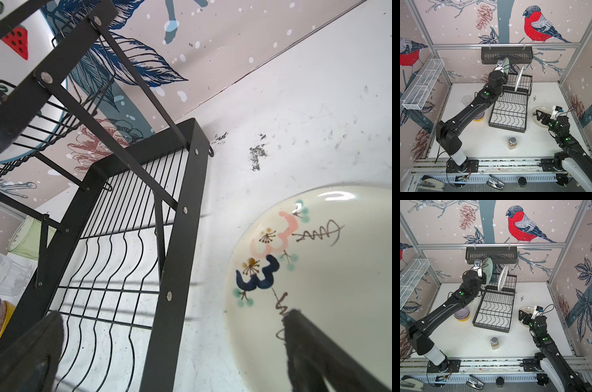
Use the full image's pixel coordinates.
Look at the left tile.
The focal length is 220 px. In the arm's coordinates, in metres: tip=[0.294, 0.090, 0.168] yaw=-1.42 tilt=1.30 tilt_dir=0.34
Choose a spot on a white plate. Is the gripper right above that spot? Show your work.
White plate: at (372, 273)
Spot straight below the gripper: (274, 369)
Error right in the image ≈ 0.095 m
Error up in the image ≈ 0.050 m
Image right, in the arm's axes = (cos(yaw), sin(yaw)) = (cos(-1.42), sin(-1.42)) = (0.150, -0.989)
Image up, in the arm's axes = (-sin(yaw), cos(yaw)) = (0.989, 0.150)
Move = error right × image right + error up × image up = 0.095 × (0.150, -0.989) + 0.050 × (0.989, 0.150) = (0.064, -0.086) m
Target = tip + move = (0.294, 0.090) + (0.064, -0.086) = (0.358, 0.004) m
Distance to move = √(0.064² + (-0.086)²) = 0.107 m
Lined up (within 0.02 m)? 0.107 ≥ 0.02, so no
